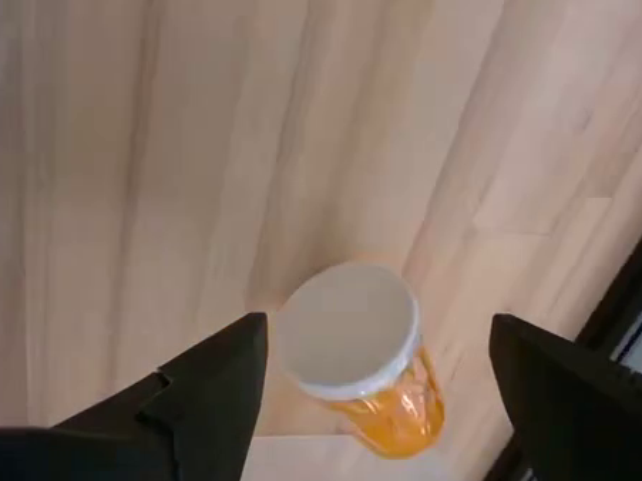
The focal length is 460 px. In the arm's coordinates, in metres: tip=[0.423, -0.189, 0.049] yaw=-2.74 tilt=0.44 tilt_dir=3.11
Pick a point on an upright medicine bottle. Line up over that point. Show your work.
Upright medicine bottle: pixel (358, 355)
Going straight down, the gripper lands at: (317, 241)
Error right in the picture ≈ -0.003 m
Error up in the picture ≈ -0.014 m
Picture right, in the arm's axes = (cos(yaw), sin(yaw)) = (cos(-2.74), sin(-2.74)) = (-0.920, -0.391)
Picture up, in the arm's axes = (-sin(yaw), cos(yaw)) = (0.391, -0.920)
Move = error right × picture right + error up × picture up = -0.003 × (-0.920, -0.391) + (-0.014) × (0.391, -0.920) = (-0.003, 0.014) m
Target = tip + move = (0.423, -0.189) + (-0.003, 0.014) = (0.420, -0.175) m
Length of the move = √((-0.003)² + 0.014²) = 0.014 m
Lined up already (within 0.02 m)? 0.014 < 0.02, so yes
